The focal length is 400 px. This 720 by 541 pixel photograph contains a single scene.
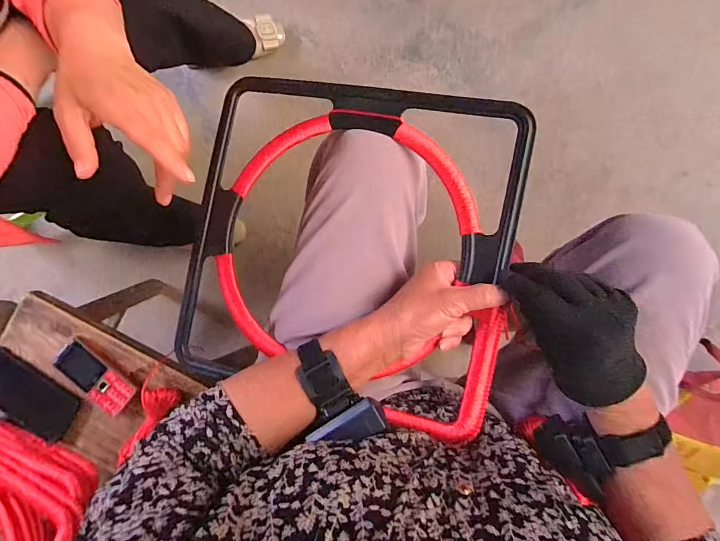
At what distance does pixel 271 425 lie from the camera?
0.343 meters

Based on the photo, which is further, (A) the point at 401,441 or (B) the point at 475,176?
(B) the point at 475,176

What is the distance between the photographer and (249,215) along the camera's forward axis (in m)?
0.889

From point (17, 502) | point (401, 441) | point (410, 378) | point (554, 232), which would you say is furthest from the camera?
point (554, 232)

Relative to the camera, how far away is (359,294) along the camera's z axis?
15.86 inches

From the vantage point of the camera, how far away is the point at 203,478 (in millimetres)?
307

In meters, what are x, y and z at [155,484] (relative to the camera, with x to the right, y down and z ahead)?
(-0.147, 0.154, 0.289)

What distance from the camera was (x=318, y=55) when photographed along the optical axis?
0.916 metres

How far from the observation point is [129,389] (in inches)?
23.10

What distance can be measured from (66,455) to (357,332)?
0.559 metres

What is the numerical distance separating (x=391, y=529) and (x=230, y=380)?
0.184 meters

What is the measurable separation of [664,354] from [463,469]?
0.237 m

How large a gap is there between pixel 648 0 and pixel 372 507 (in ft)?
3.632

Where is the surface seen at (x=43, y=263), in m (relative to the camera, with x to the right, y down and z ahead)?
(-0.722, -0.015, 0.915)

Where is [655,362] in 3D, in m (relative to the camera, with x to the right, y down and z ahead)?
(0.287, 0.089, 0.390)

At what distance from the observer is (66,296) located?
93.3 cm

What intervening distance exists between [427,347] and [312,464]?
159 mm

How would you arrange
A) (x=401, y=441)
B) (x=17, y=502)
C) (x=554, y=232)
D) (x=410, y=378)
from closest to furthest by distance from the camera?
(x=401, y=441) < (x=410, y=378) < (x=17, y=502) < (x=554, y=232)

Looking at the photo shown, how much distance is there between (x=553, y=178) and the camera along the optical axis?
0.859 m

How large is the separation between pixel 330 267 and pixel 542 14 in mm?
845

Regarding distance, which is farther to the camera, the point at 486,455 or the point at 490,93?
the point at 490,93

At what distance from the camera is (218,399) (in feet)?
1.124

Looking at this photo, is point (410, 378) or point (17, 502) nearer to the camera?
point (410, 378)
